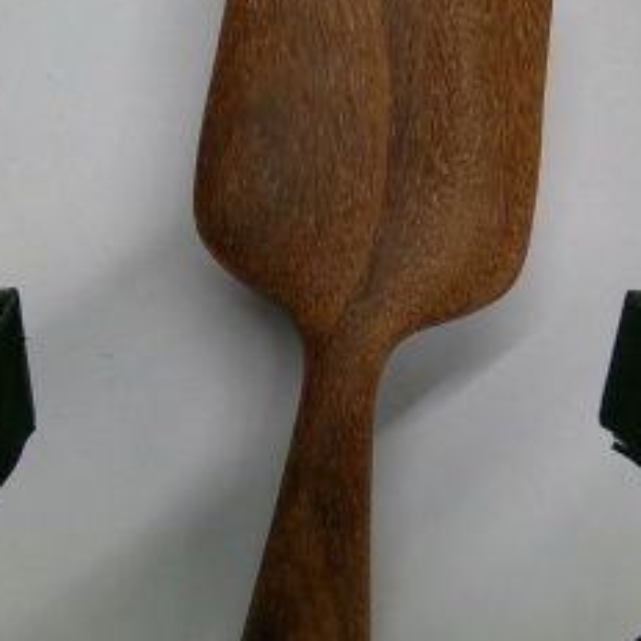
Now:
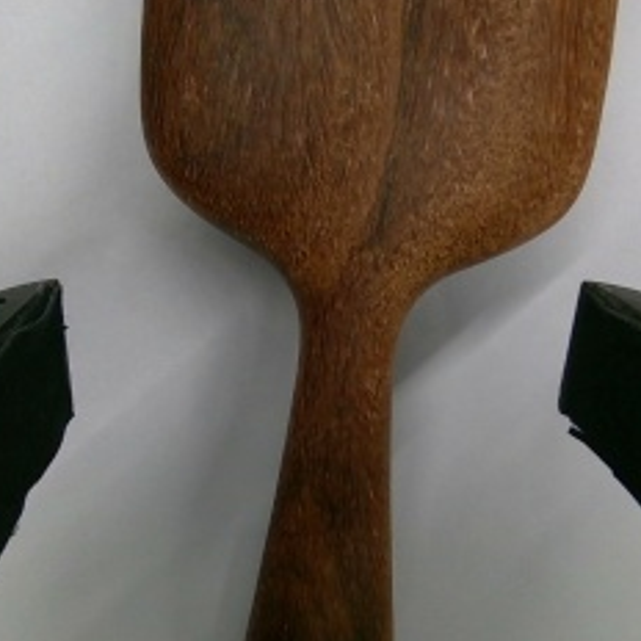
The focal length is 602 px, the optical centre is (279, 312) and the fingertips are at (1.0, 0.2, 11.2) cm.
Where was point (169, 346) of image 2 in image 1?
[194, 387]
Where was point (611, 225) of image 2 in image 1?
[552, 311]
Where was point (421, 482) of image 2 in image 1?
[400, 517]
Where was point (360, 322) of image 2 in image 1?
[350, 358]
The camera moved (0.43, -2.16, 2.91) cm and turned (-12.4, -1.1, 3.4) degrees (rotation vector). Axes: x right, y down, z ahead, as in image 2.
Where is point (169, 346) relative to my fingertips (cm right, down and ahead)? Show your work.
Match in image 1: (194, 387)
Lens distortion: small
Corrected for the turn = (194, 387) rotated by (12.4, 1.1, -3.4) degrees = (207, 261)
Disparity in y = 261 - 346 = -85 px
Pixels from centre = 261 - 312 = -51 px
Depth = (focal length × move down - pixels from centre × move ahead) / disparity = (602 × (-2.16) - (-51) × 2.91) / (-85) = (-1300.32 - (-148.41)) / (-85) = -1151.91 / (-85) = 13.6 cm
Right of the camera = (x - centre x) × depth / focal length = (169 - 279) × 13.6 / 602 = -2.5 cm
Down from the camera = (y - centre y) × depth / focal length = (346 - 312) × 13.6 / 602 = 0.8 cm
Offset = (right, down, depth) - fingertips = (-2.5, 0.8, 13.6) - (1.0, 0.2, 11.2) = (-3.5, 0.6, 2.4) cm
Between the fingers? no
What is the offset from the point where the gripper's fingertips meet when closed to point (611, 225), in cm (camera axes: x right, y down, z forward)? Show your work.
Match in image 1: (552, 311)
Lens distortion: small
Corrected for the turn = (552, 311) rotated by (12.4, 1.1, -3.4) degrees = (569, 161)
Disparity in y = 161 - 225 = -64 px
Pixels from centre = 161 - 312 = -151 px
Depth = (focal length × move down - pixels from centre × move ahead) / disparity = (602 × (-2.16) - (-151) × 2.91) / (-64) = (-1300.32 - (-439.41)) / (-64) = -860.91 / (-64) = 13.5 cm
Right of the camera = (x - centre x) × depth / focal length = (611 - 279) × 13.5 / 602 = 7.4 cm
Down from the camera = (y - centre y) × depth / focal length = (225 - 312) × 13.5 / 602 = -2.0 cm
Offset = (right, down, depth) - fingertips = (7.4, -2.0, 13.5) - (1.0, 0.2, 11.2) = (6.4, -2.2, 2.3) cm
Between the fingers? no
